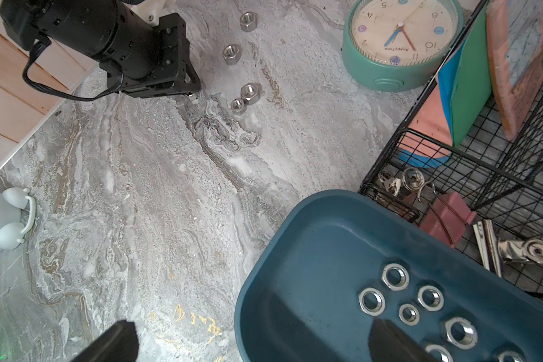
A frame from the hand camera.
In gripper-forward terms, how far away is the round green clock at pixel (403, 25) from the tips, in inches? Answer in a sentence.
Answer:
In the pointing direction, the distance still to close between the jaws and the round green clock at pixel (403, 25) is 11.3 inches.
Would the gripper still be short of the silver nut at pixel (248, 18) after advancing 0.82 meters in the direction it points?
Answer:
no
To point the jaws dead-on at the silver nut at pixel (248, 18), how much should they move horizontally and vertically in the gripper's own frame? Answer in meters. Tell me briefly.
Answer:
Go 0.016 meters left and 0.128 meters up.
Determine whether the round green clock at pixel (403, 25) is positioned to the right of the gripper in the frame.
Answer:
yes
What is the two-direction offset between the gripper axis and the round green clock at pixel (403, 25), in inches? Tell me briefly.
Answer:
The gripper should go 6.7 inches right and 4.4 inches up.
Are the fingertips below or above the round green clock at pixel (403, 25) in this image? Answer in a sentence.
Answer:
In the image, the fingertips are below the round green clock at pixel (403, 25).
